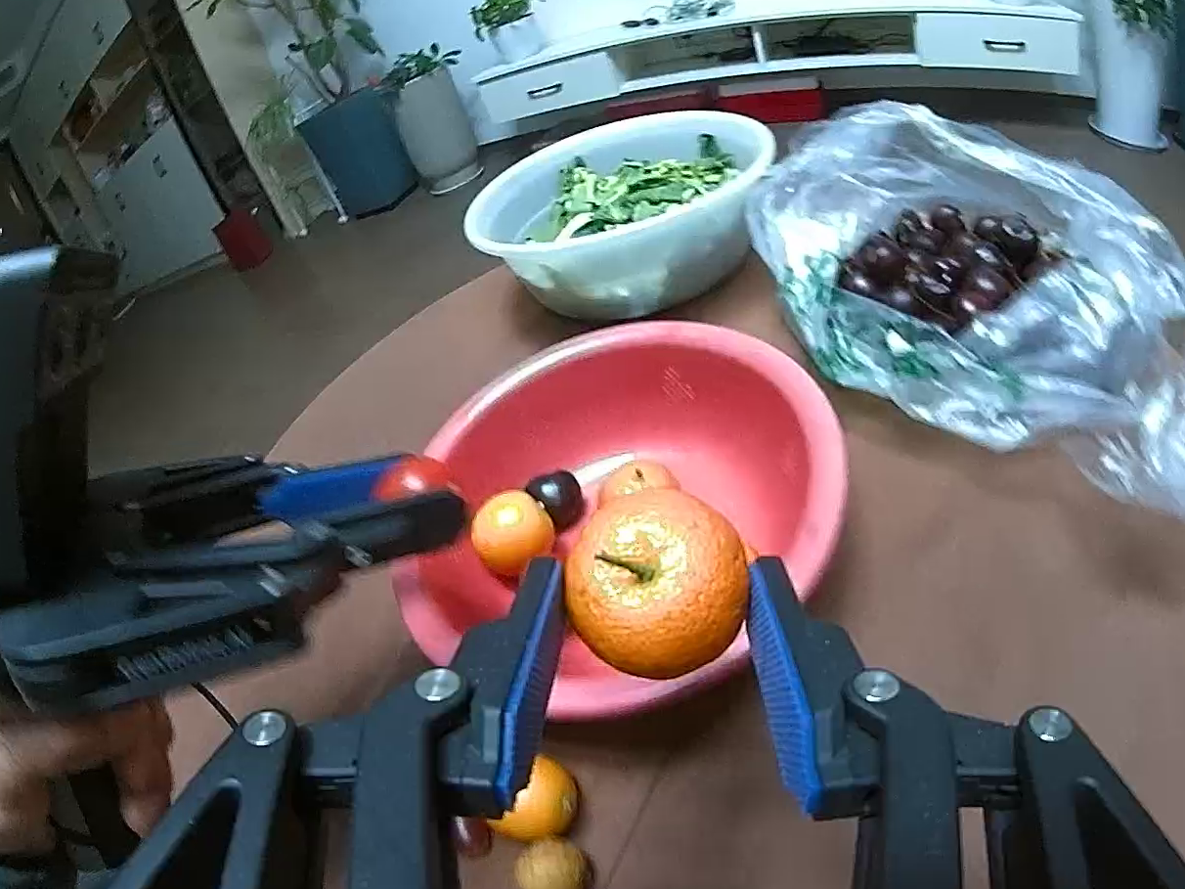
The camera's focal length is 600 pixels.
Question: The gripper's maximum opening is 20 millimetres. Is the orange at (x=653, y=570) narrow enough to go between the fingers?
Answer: Nope

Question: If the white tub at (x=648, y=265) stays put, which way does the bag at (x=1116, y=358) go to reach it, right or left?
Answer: left

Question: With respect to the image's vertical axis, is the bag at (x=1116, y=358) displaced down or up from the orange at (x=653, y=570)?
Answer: up

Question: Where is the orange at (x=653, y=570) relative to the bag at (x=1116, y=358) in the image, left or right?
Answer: left

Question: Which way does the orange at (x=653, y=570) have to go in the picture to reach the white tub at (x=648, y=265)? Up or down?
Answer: up

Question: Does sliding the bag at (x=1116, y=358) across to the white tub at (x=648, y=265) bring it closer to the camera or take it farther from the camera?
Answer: farther

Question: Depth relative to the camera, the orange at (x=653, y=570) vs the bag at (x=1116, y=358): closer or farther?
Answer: closer

